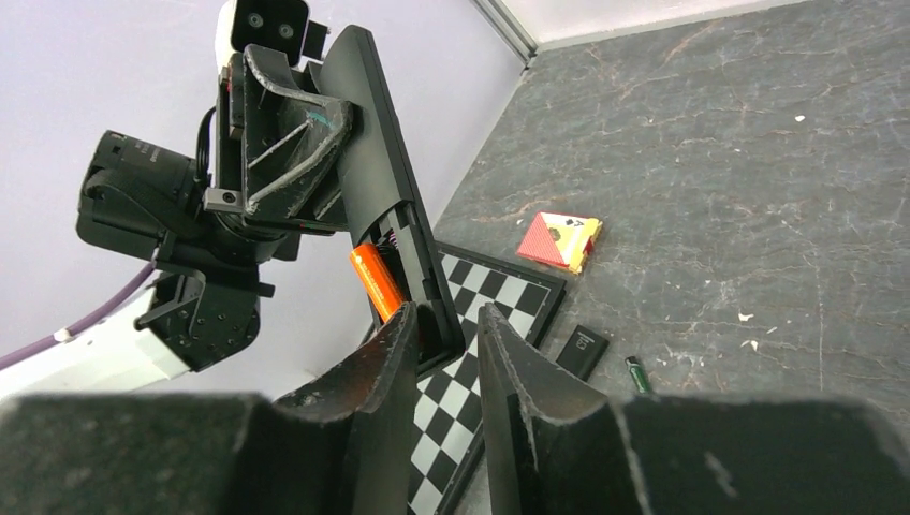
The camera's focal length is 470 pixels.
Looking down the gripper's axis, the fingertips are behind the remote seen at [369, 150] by 62 millimetres.
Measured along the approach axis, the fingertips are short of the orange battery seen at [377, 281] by 13 millimetres.
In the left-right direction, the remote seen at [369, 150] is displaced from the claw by 30 millimetres to the left.
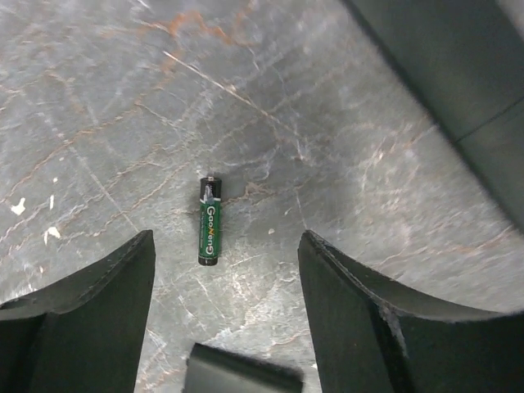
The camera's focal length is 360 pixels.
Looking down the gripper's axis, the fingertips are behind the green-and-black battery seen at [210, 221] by 17 millimetres.
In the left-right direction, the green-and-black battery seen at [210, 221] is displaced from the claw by 8 millimetres to the left.
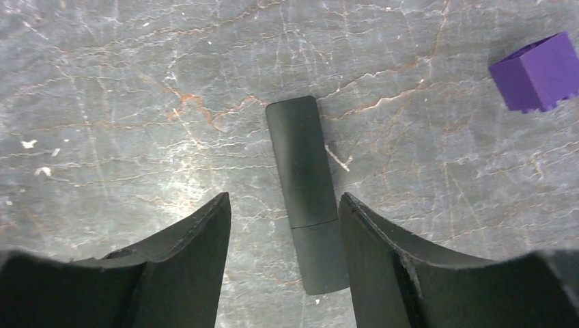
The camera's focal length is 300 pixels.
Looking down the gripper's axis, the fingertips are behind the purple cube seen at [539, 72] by 85 millimetres.
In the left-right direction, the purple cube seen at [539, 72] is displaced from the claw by 165 millimetres to the right.
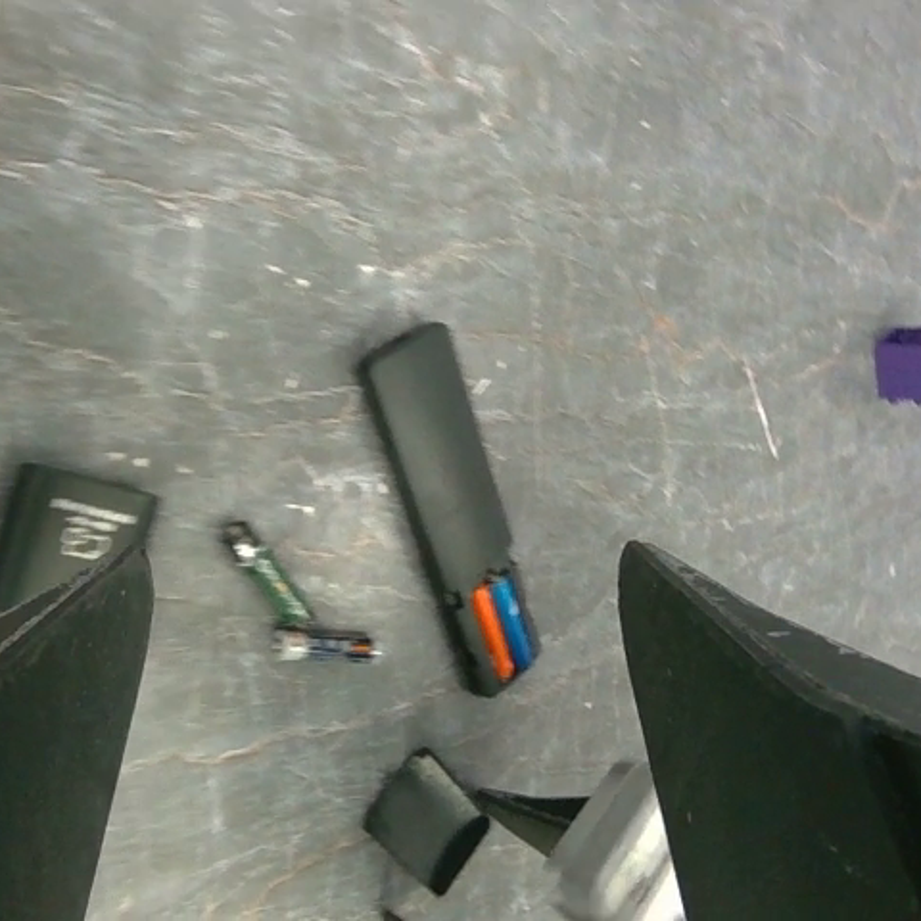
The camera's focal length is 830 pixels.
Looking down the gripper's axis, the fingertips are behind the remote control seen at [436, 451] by 109 millimetres.
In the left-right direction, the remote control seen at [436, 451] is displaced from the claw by 17 millimetres to the right.
